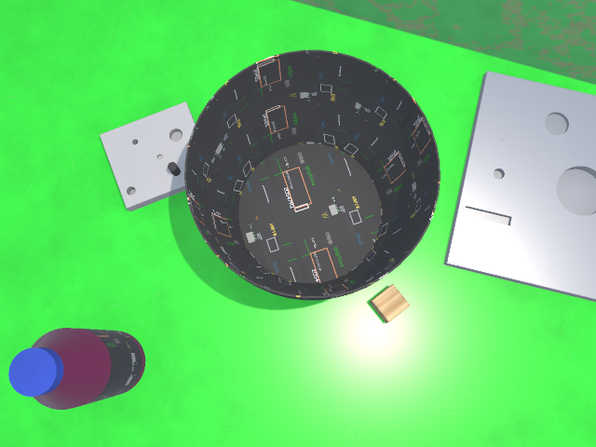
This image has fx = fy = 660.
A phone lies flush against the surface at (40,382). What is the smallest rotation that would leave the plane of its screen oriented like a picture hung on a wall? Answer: ~90 degrees
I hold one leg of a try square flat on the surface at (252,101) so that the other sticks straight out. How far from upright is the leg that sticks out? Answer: ~85 degrees
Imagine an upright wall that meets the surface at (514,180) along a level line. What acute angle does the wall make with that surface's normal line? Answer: ~0 degrees
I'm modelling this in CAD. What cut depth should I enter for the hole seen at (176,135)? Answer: ~0.009 m
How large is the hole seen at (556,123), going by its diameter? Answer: ~0.022 m
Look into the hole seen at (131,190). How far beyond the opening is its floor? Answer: ~0.011 m
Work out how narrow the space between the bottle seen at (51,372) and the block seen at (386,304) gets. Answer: ~0.207 m
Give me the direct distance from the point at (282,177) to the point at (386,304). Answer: ~0.151 m
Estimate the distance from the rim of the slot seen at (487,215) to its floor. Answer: ~0.007 m
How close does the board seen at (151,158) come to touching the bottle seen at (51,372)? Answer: ~0.110 m
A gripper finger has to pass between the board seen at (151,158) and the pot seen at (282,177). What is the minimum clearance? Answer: ~0.023 m
